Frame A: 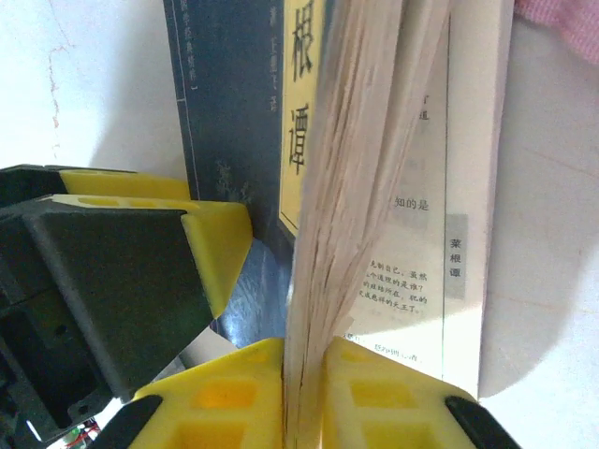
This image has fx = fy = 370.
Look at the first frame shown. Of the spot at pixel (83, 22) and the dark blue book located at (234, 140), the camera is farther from the spot at pixel (83, 22).
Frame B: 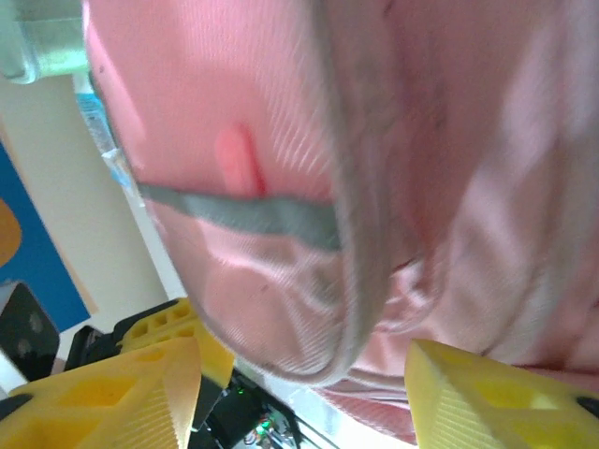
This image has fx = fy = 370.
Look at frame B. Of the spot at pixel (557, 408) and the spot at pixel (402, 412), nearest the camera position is the spot at pixel (557, 408).
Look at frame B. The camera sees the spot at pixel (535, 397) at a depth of 6.6 cm.
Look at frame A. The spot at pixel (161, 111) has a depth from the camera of 18.5 cm.
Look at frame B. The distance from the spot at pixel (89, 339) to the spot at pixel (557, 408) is 25.0 cm.
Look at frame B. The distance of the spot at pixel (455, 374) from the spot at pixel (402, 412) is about 12.3 cm.
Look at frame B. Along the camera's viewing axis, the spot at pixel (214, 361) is 19.5 cm out.
